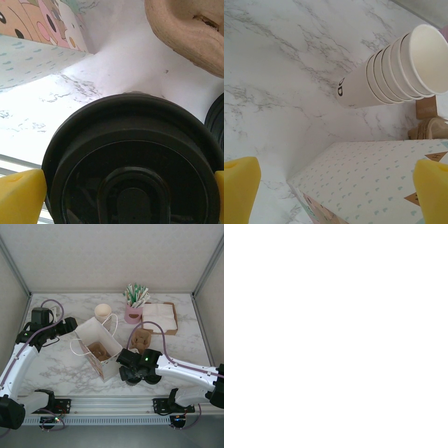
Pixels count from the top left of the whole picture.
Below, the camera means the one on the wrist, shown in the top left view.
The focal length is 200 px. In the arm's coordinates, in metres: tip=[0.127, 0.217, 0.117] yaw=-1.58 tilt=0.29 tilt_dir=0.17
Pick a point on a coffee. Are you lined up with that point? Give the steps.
Coffee: pixel (133, 183)
Spot straight below the gripper: (128, 179)
Offset right in the image: about 0.003 m
Offset up in the image: about 0.006 m
Image right, in the arm's axes = (cos(yaw), sin(yaw)) = (cos(-1.58), sin(-1.58)) = (-0.009, -1.000)
Image up, in the arm's axes = (-sin(yaw), cos(yaw)) = (1.000, -0.009)
Move = offset right * image right + offset up * image up = 0.003 * (-0.009, -1.000) + 0.006 * (1.000, -0.009) = (0.006, -0.003) m
New position = tip + move = (0.127, 0.217) + (0.006, -0.003) = (0.133, 0.214) m
Length of the move = sqrt(0.006^2 + (-0.003)^2) = 0.007 m
Lined up (within 0.02 m)? 0.007 < 0.02, so yes
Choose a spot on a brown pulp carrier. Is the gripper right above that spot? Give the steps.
Brown pulp carrier: pixel (220, 24)
Spot straight below the gripper: (128, 179)
Offset right in the image: about 0.061 m
Offset up in the image: about 0.082 m
Image right, in the arm's axes = (cos(yaw), sin(yaw)) = (cos(-1.58), sin(-1.58)) = (-0.009, -1.000)
Image up, in the arm's axes = (-sin(yaw), cos(yaw)) = (1.000, -0.009)
Move = offset right * image right + offset up * image up = 0.061 * (-0.009, -1.000) + 0.082 * (1.000, -0.009) = (0.081, -0.062) m
New position = tip + move = (0.127, 0.217) + (0.081, -0.062) = (0.208, 0.155) m
Length of the move = sqrt(0.081^2 + (-0.062)^2) = 0.102 m
Lined up (within 0.02 m)? 0.102 >= 0.02, so no
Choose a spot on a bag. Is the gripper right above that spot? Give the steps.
Bag: pixel (10, 54)
Spot straight below the gripper: (128, 179)
Offset right in the image: about -0.044 m
Offset up in the image: about 0.055 m
Image right, in the arm's axes = (cos(yaw), sin(yaw)) = (cos(-1.58), sin(-1.58)) = (-0.009, -1.000)
Image up, in the arm's axes = (-sin(yaw), cos(yaw)) = (1.000, -0.009)
Move = offset right * image right + offset up * image up = -0.044 * (-0.009, -1.000) + 0.055 * (1.000, -0.009) = (0.055, 0.044) m
New position = tip + move = (0.127, 0.217) + (0.055, 0.044) = (0.182, 0.261) m
Length of the move = sqrt(0.055^2 + 0.044^2) = 0.070 m
Lined up (within 0.02 m)? 0.070 >= 0.02, so no
